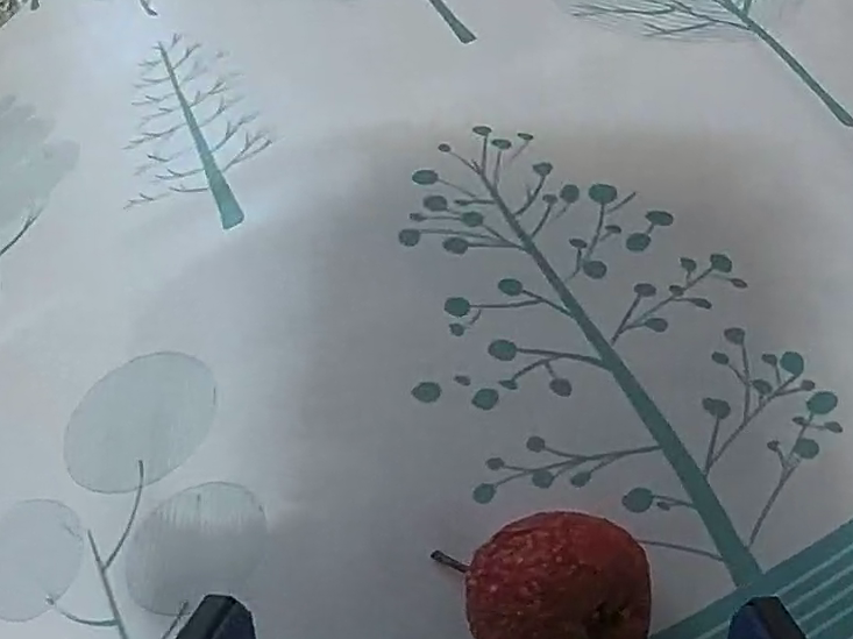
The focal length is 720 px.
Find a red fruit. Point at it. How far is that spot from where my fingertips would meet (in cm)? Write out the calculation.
Where the fingertips would meet: at (480, 605), depth ≈ 13.1 cm
Red fruit: at (559, 602), depth ≈ 10.8 cm
Forward = object depth − fingertip depth = 10.8 − 13.1 = -2.3 cm
Right of the fingertips ≈ 1.2 cm
Down from the fingertips ≈ -0.6 cm
Total distance = √(forward² + right² + down²) = √((-2.3)² + 1.2² + (-0.6)²) = 2.7 cm
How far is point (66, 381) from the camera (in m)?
0.160
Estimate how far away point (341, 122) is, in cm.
17.8
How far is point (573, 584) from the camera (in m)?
0.109
